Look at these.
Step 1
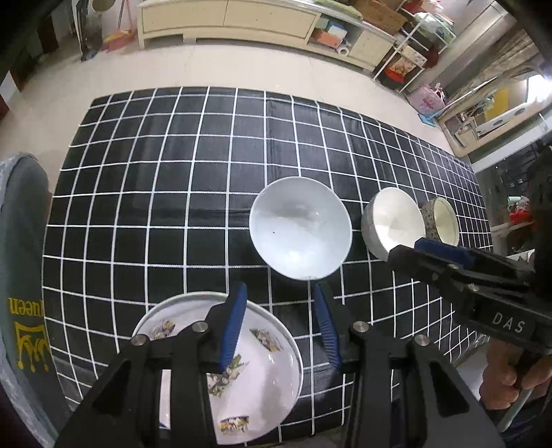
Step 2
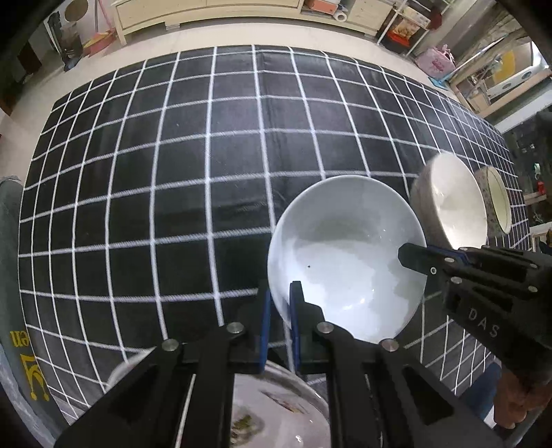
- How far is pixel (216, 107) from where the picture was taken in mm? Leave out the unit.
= 187
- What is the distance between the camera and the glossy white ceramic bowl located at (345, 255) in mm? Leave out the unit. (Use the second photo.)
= 163
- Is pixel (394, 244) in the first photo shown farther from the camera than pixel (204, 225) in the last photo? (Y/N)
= Y
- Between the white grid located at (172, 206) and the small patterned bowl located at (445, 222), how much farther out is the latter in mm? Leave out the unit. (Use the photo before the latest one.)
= 98
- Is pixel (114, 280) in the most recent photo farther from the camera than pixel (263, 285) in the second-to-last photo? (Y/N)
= N
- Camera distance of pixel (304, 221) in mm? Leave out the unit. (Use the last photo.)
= 141
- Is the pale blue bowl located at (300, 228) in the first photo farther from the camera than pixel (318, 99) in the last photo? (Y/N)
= Y
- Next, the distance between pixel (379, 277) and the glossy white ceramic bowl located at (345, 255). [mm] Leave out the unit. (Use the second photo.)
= 35
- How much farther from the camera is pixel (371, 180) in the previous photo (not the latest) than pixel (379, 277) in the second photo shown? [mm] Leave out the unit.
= 196
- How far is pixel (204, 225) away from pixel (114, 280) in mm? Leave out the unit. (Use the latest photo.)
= 103
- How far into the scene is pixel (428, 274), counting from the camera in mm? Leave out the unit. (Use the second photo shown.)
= 117
